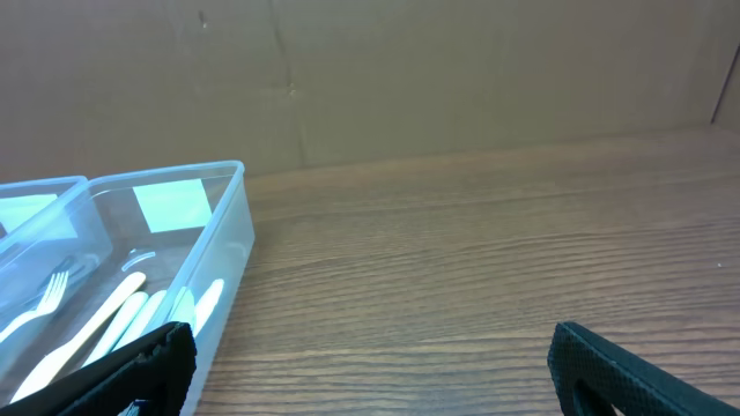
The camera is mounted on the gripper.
### The white knife near (42, 374): left or right of the hand?
left

### Distance of the white knife near (42, 374) from the lens, in meters?
0.307

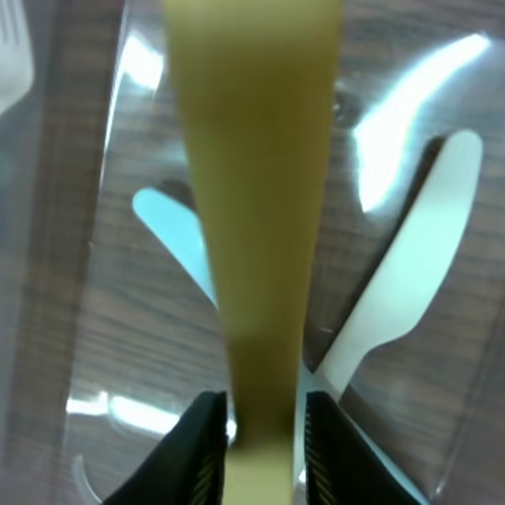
### The white plastic fork near (0, 83): left or right of the hand?
left

### Distance of the white plastic fork near (0, 83) from the lens, in meters?
0.168

